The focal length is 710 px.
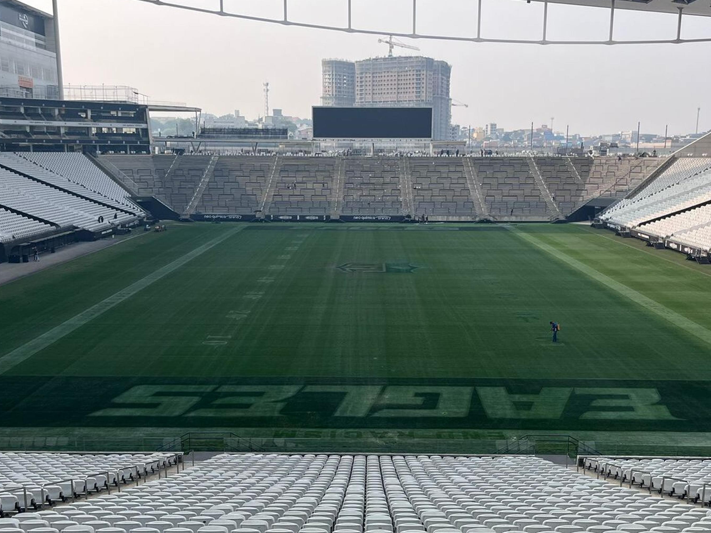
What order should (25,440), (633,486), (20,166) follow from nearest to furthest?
(633,486), (25,440), (20,166)

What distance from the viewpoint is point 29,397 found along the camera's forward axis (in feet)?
78.6

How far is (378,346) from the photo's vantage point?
98.6 feet

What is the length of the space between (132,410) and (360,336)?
11.4 m

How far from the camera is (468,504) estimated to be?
39.6 ft

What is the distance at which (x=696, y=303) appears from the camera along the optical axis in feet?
122

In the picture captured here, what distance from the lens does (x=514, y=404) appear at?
2350cm

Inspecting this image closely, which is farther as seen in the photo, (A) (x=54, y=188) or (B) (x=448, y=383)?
(A) (x=54, y=188)

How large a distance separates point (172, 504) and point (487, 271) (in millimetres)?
37893

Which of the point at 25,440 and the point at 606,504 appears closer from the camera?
the point at 606,504

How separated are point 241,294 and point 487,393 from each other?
1941 cm

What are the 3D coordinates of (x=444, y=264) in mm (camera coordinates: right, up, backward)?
(6344, 158, -50367)

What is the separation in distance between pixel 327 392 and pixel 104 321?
14570 millimetres

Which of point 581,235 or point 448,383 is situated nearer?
point 448,383

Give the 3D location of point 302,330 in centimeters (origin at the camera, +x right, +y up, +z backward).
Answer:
(-243, -296, -3236)

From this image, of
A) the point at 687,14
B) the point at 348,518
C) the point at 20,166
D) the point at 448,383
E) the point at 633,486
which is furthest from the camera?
the point at 20,166

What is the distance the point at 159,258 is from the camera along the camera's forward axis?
52.7m

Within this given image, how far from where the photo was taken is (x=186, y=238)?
6370 cm

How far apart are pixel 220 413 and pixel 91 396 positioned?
16.0 feet

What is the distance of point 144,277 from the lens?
4499cm

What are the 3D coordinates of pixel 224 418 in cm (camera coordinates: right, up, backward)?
(-416, -484, -2242)

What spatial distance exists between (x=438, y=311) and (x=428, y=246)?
2347cm

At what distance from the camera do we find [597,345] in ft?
98.5
